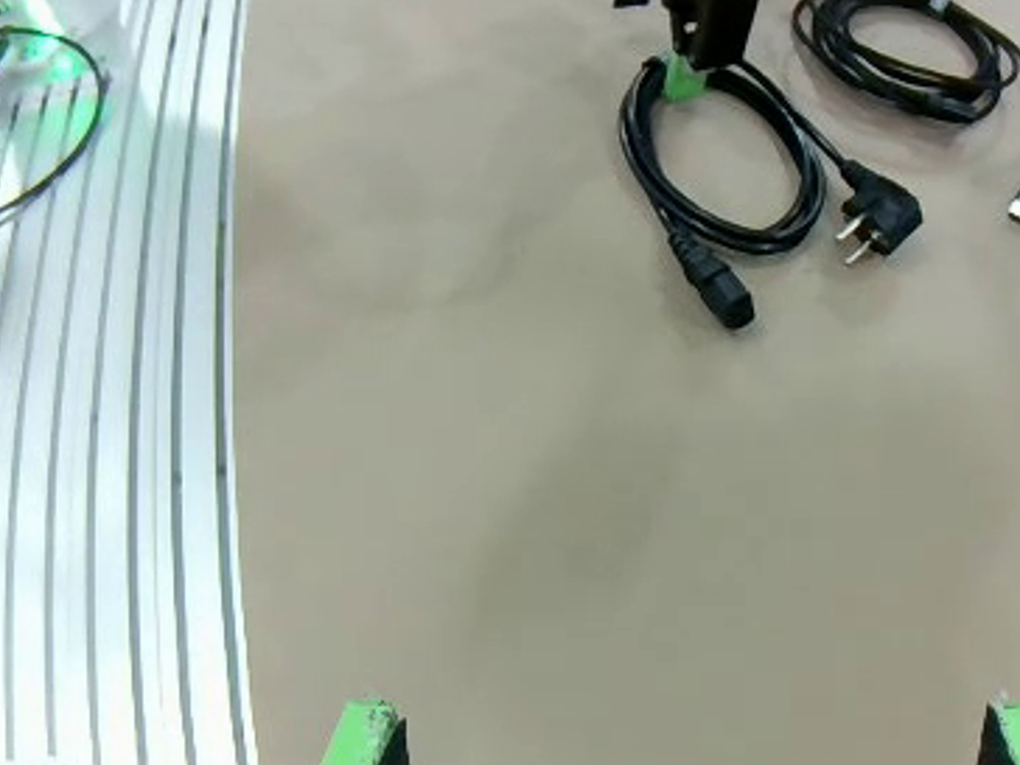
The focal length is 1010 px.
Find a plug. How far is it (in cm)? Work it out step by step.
Pixel: (884, 211)
Edges: (842, 212), (921, 216)
Size in pixels = sqrt((921 - 842)**2 + (216 - 212)**2) = 79 px
True size ~ 4.1 cm
Depth = focal length * true size / size in pixels = 1010 * 4.1 / 79 = 52.4 cm
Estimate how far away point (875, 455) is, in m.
0.462
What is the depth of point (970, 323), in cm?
50.4
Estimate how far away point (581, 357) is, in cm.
47.2
